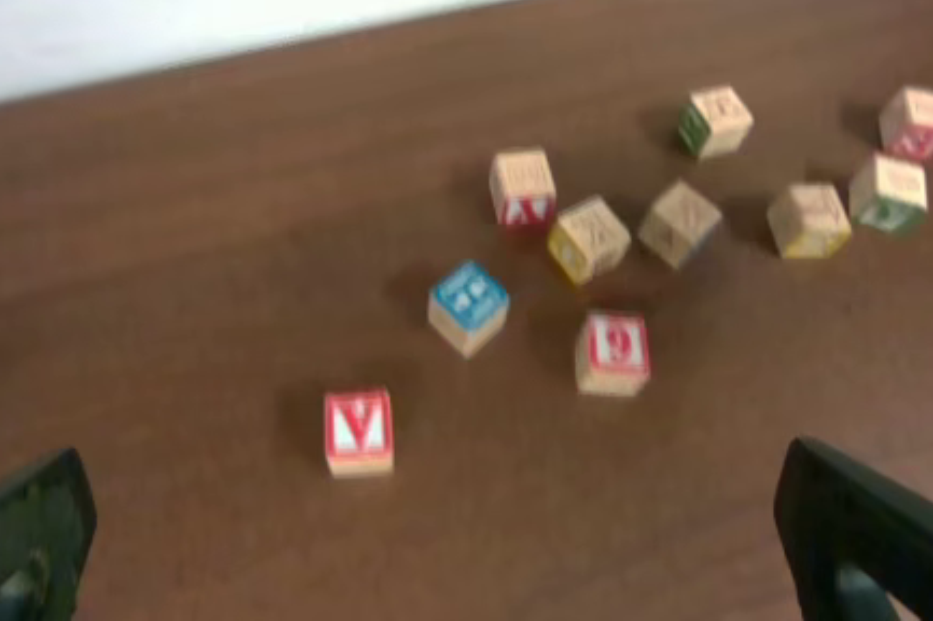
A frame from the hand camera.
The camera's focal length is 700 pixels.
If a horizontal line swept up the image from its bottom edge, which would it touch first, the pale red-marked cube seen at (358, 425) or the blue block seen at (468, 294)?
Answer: The pale red-marked cube
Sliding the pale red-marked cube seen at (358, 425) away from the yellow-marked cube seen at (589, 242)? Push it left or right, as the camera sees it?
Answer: Left
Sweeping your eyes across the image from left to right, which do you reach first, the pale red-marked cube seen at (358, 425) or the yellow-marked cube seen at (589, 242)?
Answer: The pale red-marked cube
